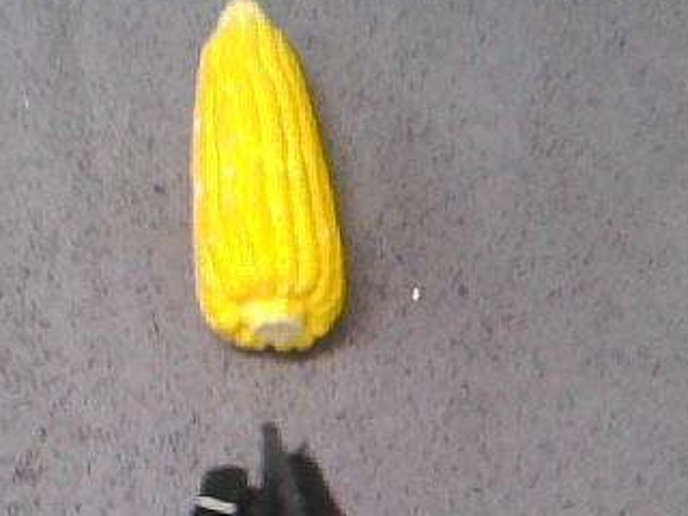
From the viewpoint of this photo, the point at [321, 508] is 10.1 centimetres away.
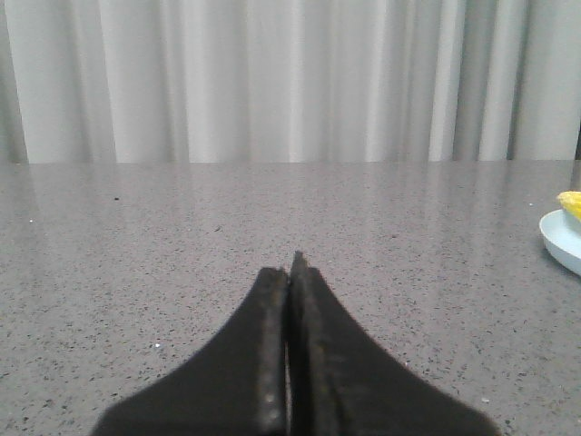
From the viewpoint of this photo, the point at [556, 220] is 43.7 centimetres away.
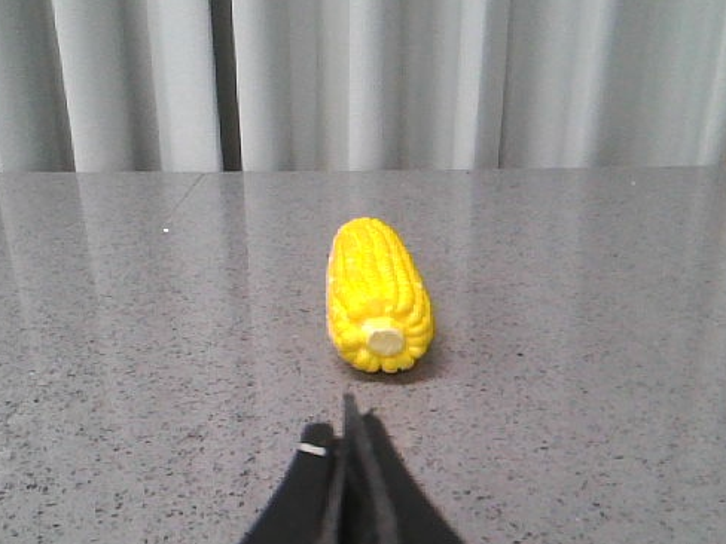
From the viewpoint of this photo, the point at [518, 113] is 76.4 centimetres away.
